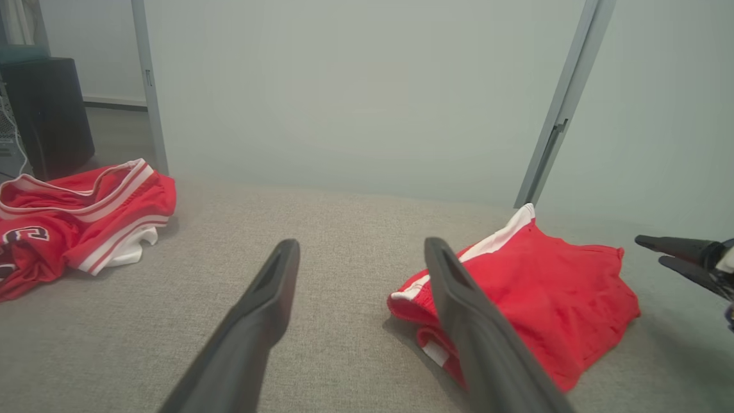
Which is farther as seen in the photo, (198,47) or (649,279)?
(198,47)

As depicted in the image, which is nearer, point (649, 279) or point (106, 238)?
point (106, 238)

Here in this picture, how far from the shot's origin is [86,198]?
342 millimetres

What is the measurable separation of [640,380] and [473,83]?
0.664m

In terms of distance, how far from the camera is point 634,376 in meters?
0.251

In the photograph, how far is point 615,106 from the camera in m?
0.774

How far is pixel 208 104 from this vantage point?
75.1 cm

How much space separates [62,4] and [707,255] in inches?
142.17

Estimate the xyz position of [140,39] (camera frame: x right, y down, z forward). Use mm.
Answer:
(-490, -362, 681)

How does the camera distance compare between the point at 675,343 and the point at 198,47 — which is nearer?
the point at 675,343

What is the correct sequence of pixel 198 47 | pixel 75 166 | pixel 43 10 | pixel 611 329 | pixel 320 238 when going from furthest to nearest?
pixel 43 10 → pixel 75 166 → pixel 198 47 → pixel 320 238 → pixel 611 329

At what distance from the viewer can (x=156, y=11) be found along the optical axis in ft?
2.188

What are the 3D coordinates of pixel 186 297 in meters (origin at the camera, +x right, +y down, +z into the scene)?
(-0.159, 0.080, 0.271)

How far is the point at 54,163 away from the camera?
1220mm

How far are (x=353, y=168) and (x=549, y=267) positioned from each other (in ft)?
1.900

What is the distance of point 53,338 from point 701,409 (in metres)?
0.516

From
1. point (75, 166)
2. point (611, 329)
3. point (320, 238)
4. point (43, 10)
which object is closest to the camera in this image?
point (611, 329)

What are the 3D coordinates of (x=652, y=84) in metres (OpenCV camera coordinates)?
(0.688, -0.295, 0.749)

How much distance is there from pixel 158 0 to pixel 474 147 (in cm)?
77.7

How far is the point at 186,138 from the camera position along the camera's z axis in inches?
30.83

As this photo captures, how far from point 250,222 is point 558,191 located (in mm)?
838

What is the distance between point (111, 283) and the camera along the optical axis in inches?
10.92

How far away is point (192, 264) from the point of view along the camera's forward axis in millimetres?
311
